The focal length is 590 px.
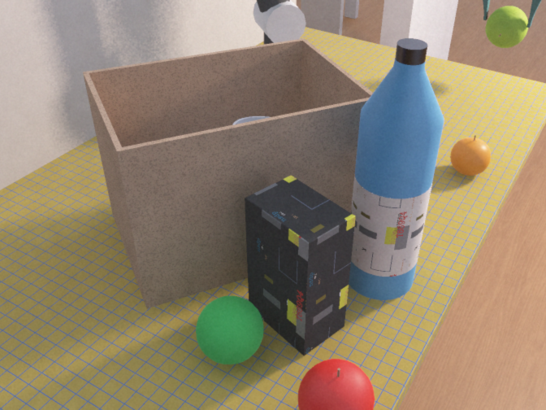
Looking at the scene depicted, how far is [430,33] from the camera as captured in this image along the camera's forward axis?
227.0 centimetres

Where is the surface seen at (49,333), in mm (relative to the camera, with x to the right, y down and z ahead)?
(-254, 147, 683)

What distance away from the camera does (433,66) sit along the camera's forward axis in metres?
1.29

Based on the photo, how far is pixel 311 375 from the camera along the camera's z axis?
1.833ft

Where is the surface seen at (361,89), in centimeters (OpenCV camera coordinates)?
(10.6, -13.9, 69.8)

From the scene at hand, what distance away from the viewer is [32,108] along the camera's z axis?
0.91 m

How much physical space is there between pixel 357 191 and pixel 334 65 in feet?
0.62

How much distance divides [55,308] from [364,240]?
1.232ft

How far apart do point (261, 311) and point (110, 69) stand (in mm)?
348

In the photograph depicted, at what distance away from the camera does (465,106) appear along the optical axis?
1.14m

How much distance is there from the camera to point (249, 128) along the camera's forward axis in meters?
0.63

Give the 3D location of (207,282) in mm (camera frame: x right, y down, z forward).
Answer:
(-80, 96, 729)

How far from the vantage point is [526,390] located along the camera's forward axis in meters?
1.46

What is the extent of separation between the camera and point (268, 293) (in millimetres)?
656

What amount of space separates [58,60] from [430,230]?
618mm

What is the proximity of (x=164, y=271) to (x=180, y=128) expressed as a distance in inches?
8.74

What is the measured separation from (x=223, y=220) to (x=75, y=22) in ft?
1.50

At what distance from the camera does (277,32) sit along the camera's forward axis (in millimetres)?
950
